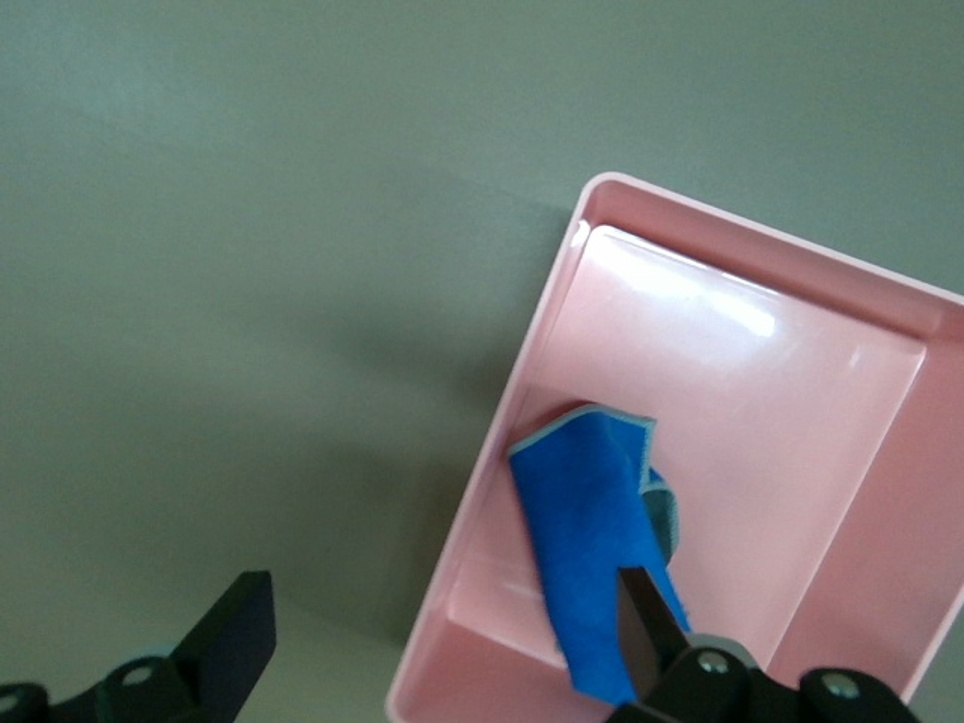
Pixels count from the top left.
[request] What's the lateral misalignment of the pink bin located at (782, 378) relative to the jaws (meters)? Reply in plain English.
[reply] Something like 0.202 m right.
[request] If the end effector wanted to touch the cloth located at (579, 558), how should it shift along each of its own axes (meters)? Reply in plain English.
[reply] Go 0.070 m right, 0.082 m down and 0.186 m forward.
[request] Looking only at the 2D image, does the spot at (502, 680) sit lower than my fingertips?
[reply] Yes.
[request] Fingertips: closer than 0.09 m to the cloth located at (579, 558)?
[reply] no
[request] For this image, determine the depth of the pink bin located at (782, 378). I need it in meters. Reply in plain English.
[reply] 0.369 m.
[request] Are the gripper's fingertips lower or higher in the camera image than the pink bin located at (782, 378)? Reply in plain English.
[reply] In the camera image, the gripper's fingertips appear lower than the pink bin located at (782, 378).
